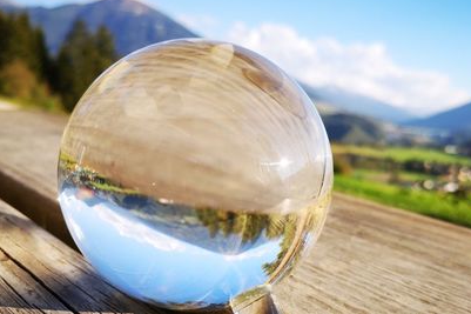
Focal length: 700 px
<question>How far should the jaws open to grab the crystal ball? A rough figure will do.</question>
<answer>3 inches</answer>
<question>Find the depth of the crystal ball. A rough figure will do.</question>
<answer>8 inches</answer>
